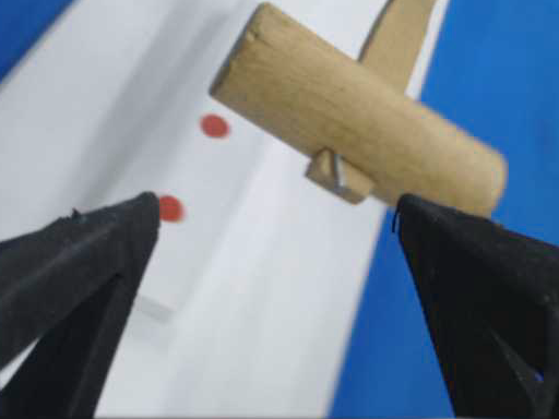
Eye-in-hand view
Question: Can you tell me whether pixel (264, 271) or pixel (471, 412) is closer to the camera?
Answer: pixel (471, 412)

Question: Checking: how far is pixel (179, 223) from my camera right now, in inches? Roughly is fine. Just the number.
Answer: 14

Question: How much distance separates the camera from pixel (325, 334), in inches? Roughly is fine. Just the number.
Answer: 14

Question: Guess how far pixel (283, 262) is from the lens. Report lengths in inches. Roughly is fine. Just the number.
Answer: 15

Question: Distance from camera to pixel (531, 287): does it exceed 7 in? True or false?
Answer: false

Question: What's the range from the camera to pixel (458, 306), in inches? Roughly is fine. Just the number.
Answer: 5

